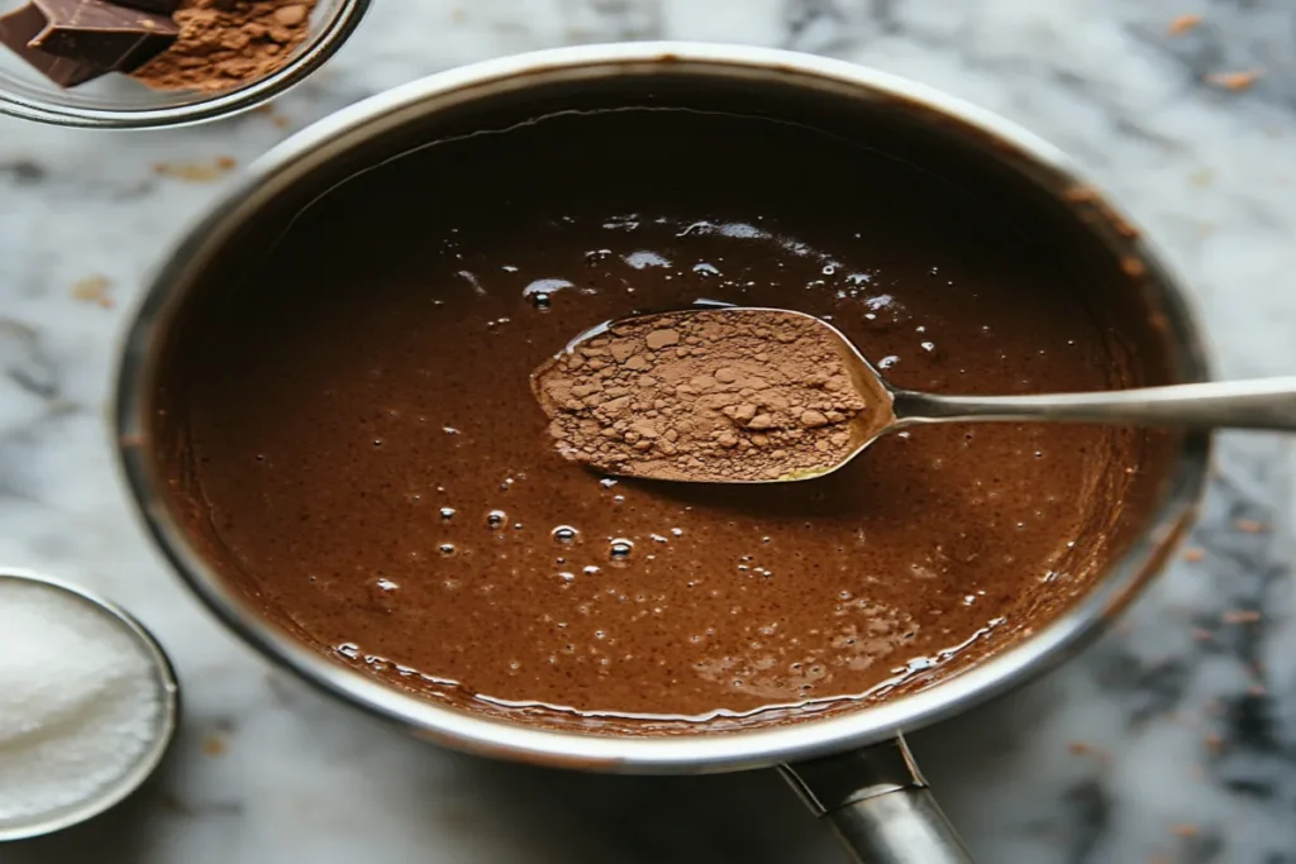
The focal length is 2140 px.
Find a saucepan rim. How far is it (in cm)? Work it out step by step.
Location: (575, 743)
Opposite edges: (123, 362), (1204, 478)
Apparent span = √((1204 − 123)² + (478 − 362)²) = 1087 px
Real span ≈ 20.1 cm
Distance from the camera = focal length × real span / apparent span = 2140 × 20.1 / 1087 = 39.6 cm
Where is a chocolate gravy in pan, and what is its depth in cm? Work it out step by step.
Location: (582, 561)
Opposite edges: (162, 406), (1134, 437)
Apparent span = √((1134 − 162)² + (437 − 406)²) = 972 px
Real span ≈ 19.2 cm
Distance from the camera = focal length × real span / apparent span = 2140 × 19.2 / 972 = 42.3 cm
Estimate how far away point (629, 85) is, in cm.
40.7
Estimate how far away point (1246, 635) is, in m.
0.45
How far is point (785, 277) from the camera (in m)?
0.43
